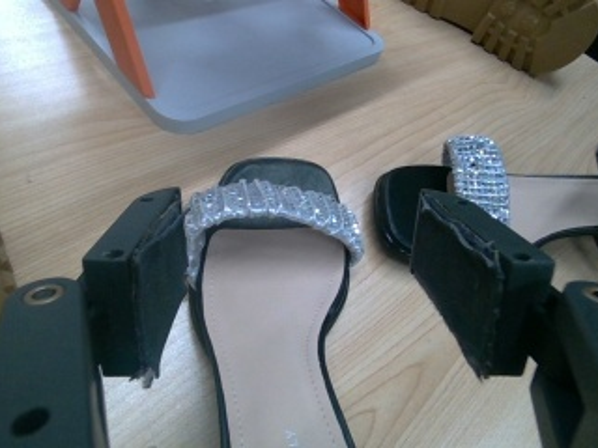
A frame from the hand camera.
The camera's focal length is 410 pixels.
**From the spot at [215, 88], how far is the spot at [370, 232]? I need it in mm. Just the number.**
151

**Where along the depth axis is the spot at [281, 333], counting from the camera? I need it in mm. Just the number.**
188

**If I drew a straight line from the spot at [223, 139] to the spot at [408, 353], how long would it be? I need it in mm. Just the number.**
178

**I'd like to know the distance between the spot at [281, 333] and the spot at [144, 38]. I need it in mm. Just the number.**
248

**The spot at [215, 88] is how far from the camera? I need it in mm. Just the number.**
291

